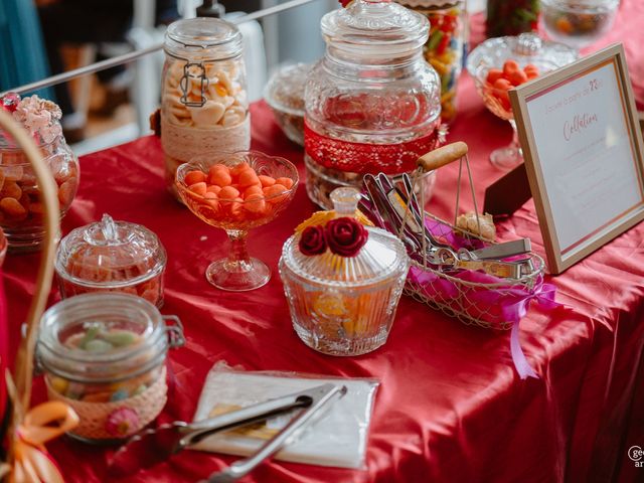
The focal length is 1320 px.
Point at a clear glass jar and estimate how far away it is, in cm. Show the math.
Position in the image: (203, 93)
Edge pixels: (177, 197), (207, 18)
Size in pixels = √((207 - 177)² + (197 - 18)²) = 181 px
Real size ≈ 21.0 cm
Distance = focal length × real size / size in pixels = 1320 × 21.0 / 181 = 153.1 cm
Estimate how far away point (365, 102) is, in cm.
151.2
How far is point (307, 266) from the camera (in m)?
1.287
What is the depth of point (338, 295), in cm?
127.2
